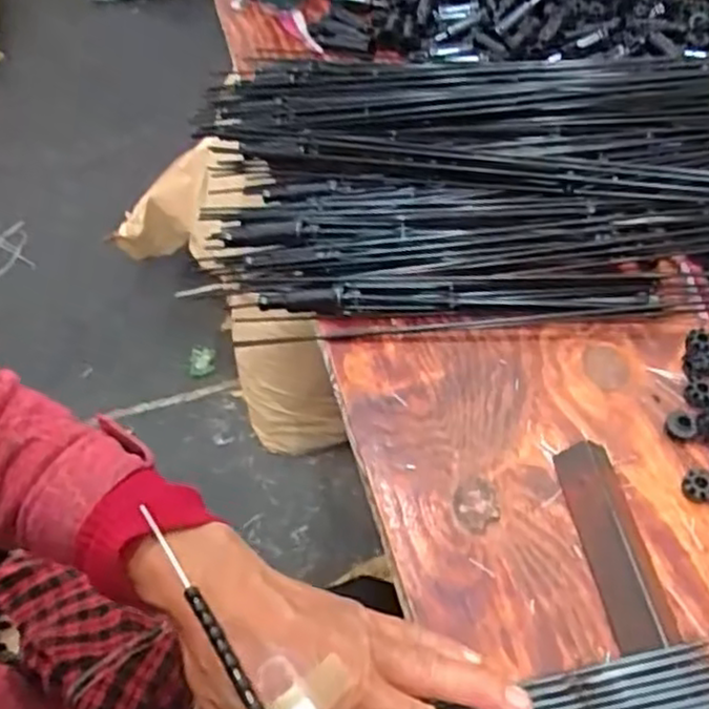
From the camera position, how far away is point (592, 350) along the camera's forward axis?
50.4 centimetres

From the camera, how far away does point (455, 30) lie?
0.751m

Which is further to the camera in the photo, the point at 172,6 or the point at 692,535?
the point at 172,6

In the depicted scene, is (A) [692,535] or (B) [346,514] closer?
(A) [692,535]

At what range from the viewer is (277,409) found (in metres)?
1.309

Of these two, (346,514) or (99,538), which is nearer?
(99,538)

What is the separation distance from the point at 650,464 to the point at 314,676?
0.787ft

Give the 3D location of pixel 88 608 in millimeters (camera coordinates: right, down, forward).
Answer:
(-202, 192, 570)

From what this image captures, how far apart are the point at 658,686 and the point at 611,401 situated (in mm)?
178

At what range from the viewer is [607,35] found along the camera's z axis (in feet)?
2.298

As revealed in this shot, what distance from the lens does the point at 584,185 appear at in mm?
547

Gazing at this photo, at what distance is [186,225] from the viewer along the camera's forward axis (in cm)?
150.9

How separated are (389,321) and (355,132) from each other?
211 millimetres

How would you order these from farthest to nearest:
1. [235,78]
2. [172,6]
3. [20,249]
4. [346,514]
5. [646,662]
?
[172,6]
[20,249]
[346,514]
[235,78]
[646,662]

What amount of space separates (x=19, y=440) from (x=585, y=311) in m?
0.377

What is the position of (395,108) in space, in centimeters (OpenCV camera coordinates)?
(3.9, -23.1, 65.4)

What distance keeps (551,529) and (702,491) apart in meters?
0.095

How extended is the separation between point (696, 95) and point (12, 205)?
6.850 ft

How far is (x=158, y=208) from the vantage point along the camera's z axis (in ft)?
4.961

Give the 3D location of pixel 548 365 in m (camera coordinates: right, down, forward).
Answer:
(0.138, 0.007, 0.502)

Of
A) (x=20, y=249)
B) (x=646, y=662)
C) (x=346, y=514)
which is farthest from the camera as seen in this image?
(x=20, y=249)

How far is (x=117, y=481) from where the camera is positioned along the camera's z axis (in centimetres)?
40.7

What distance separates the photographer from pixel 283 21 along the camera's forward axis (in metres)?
0.815
